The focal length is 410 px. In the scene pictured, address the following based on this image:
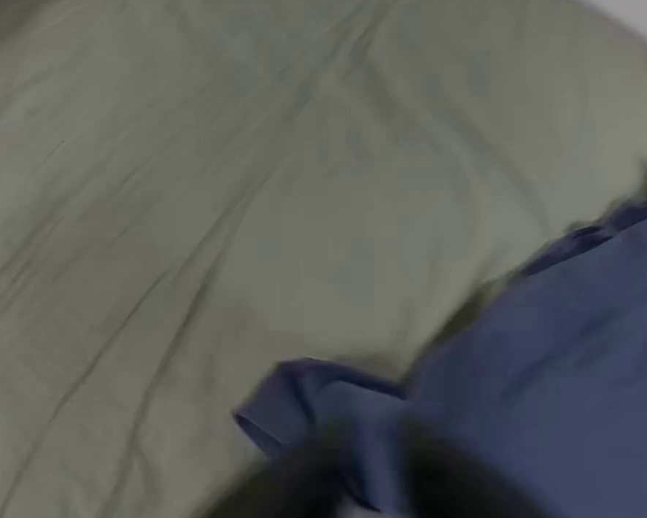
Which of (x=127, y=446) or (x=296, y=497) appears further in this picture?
(x=127, y=446)

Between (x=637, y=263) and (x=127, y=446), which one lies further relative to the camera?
(x=637, y=263)

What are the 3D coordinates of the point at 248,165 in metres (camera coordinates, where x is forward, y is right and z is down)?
(0.271, -0.051, -0.062)

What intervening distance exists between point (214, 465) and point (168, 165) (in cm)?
18.4

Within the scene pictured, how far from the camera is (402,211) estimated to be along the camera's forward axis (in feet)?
0.907

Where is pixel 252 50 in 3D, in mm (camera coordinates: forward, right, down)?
(330, -66, -180)

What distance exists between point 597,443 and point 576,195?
224mm

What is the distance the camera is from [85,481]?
0.548 ft

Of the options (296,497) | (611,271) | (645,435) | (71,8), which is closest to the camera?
(296,497)

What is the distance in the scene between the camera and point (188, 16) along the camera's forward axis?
0.340 m

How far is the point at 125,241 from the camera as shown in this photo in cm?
23.0

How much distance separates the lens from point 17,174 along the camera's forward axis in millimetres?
233

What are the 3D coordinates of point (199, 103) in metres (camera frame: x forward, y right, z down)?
(0.289, -0.095, -0.115)

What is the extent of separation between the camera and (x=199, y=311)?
22.0 centimetres

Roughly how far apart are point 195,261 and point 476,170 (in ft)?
0.734

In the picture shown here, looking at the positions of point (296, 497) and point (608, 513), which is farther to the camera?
point (608, 513)

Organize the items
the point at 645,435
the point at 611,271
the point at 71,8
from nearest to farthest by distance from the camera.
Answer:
the point at 645,435 → the point at 611,271 → the point at 71,8

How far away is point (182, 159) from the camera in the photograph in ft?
0.865

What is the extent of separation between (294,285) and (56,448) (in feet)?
0.524

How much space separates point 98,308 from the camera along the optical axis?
0.684 ft

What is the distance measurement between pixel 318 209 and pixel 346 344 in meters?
0.090

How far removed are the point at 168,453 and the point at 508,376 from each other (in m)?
0.187

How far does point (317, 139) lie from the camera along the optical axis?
0.293m
